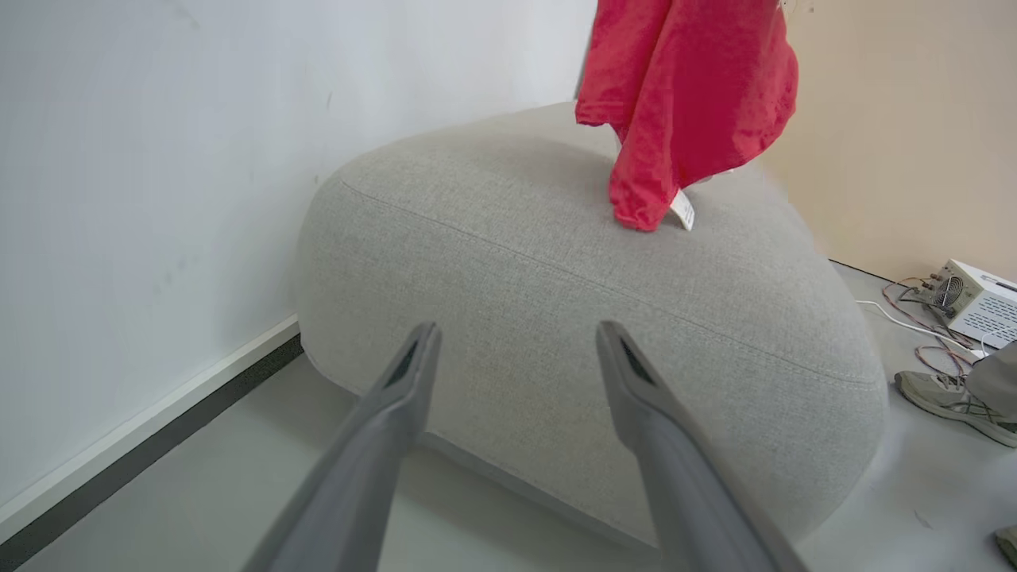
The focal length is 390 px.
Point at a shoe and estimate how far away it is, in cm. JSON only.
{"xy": [937, 392], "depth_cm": 77.1}
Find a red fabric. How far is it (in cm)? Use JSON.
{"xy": [690, 78], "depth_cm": 28.9}
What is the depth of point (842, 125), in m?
1.172
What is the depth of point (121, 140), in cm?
29.6
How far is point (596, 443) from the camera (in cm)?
32.6
